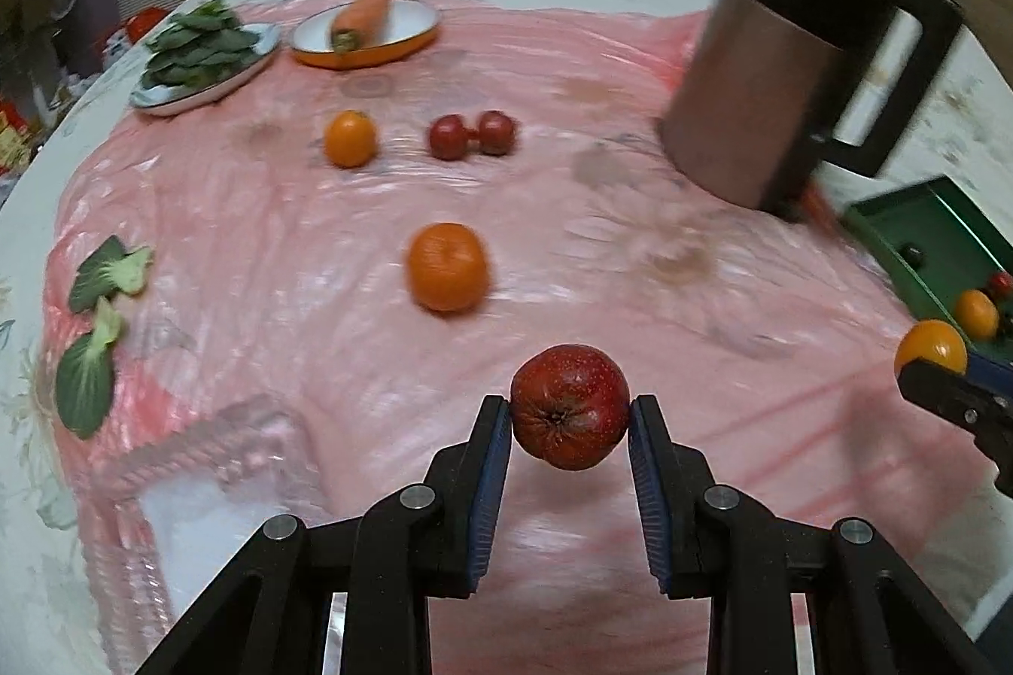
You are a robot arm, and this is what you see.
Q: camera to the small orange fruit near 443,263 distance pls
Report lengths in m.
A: 0.218
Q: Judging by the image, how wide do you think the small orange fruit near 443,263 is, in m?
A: 0.040
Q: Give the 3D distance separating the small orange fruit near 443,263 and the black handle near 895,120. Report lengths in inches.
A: 11.2
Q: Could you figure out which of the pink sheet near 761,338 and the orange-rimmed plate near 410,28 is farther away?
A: orange-rimmed plate
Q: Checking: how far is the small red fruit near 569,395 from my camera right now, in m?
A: 0.110
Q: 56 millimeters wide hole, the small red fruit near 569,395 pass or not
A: yes
